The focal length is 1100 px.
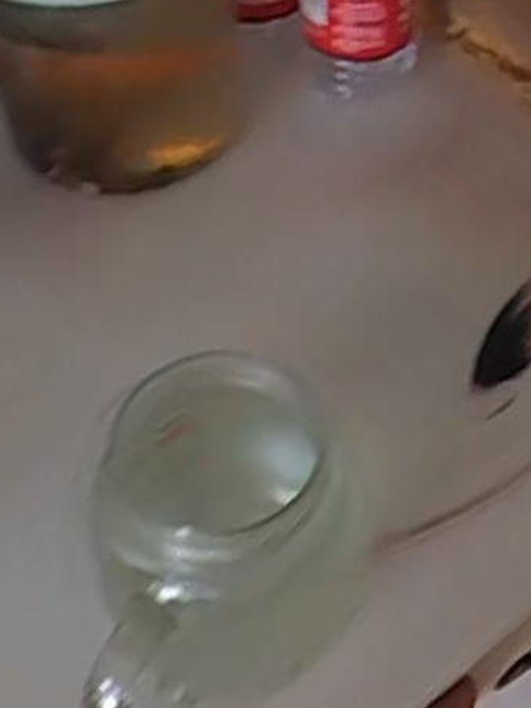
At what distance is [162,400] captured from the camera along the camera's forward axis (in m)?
0.344

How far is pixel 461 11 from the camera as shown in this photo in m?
0.601

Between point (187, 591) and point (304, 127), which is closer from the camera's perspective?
point (187, 591)

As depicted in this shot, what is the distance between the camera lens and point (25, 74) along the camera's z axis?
54.0 cm

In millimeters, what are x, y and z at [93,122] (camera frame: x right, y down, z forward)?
(-88, -118, 557)

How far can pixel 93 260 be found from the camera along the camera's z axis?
62.8 cm

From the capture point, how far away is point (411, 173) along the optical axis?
0.645 metres

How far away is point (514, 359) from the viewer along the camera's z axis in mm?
495

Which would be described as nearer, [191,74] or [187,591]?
[187,591]

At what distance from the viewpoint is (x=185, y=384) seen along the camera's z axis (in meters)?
0.348

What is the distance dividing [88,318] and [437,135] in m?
0.227

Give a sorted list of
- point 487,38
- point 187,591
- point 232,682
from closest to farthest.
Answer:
point 187,591, point 232,682, point 487,38

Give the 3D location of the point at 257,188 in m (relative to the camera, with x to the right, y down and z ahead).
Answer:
(-0.005, -0.101, 0.669)

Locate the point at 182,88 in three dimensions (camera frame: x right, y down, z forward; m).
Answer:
(-0.042, -0.135, 0.550)

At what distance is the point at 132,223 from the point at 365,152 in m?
0.144

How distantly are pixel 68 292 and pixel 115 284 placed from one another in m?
0.027

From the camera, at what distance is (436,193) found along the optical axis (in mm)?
646

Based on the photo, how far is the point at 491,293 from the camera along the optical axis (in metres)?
0.662

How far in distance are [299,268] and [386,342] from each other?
74mm

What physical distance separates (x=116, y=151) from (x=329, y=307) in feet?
0.630

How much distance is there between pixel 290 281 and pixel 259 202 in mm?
56

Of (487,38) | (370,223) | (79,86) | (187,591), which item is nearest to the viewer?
(187,591)

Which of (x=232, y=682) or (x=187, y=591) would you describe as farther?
(x=232, y=682)
